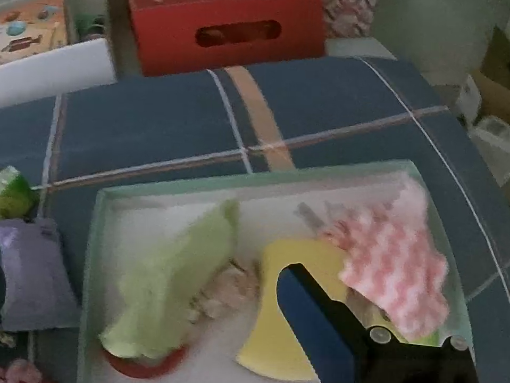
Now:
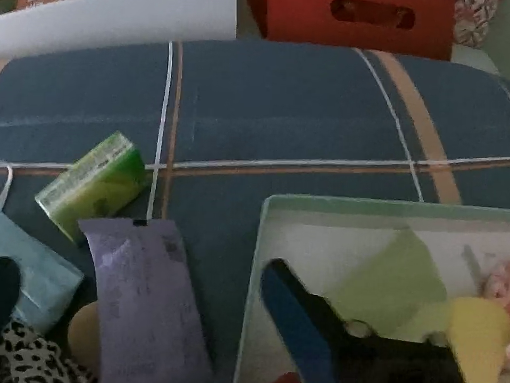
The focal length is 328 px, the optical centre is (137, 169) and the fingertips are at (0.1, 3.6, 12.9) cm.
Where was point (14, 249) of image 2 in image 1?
out of view
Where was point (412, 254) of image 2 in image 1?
[232, 216]
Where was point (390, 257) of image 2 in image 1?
[211, 220]
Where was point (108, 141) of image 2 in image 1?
[3, 171]
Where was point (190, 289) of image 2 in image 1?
[60, 256]
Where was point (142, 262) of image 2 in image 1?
[23, 240]
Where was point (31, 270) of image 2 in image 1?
out of view
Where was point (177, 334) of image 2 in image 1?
[50, 283]
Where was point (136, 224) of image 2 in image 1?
[26, 222]
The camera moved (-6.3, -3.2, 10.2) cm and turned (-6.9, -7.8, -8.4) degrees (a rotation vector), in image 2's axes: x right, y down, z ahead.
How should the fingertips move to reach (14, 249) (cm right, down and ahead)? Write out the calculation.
Match in image 1: out of view, so can't triangulate
Depth ≈ 19.0 cm
Right of the camera ≈ -7.7 cm
Down from the camera ≈ 5.0 cm
Offset = (right, down, depth) - fingertips = (-7.7, 5.0, 19.0) - (0.1, 3.6, 12.9) = (-7.8, 1.4, 6.1) cm
Between the fingers? no
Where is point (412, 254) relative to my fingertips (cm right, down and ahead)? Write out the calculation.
Match in image 1: (232, 216)
Lens distortion: too large to triangulate
Depth ≈ 15.0 cm
Right of the camera ≈ 17.8 cm
Down from the camera ≈ 5.5 cm
Offset = (right, down, depth) - fingertips = (17.8, 5.5, 15.0) - (0.1, 3.6, 12.9) = (17.7, 1.9, 2.1) cm
Between the fingers? no
